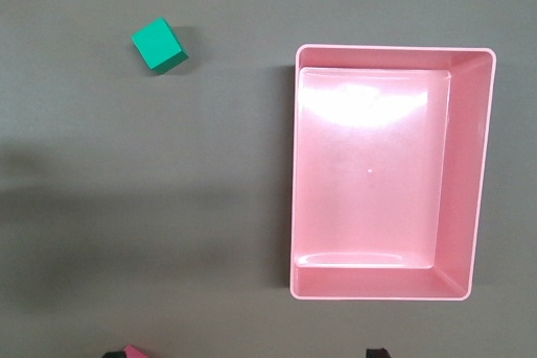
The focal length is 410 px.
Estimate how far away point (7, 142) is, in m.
0.59
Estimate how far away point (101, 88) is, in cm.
57.8
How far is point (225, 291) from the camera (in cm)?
64.1
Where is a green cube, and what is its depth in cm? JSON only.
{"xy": [157, 42], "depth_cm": 51.5}
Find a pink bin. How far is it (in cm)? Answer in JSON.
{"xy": [393, 118], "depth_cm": 59.0}
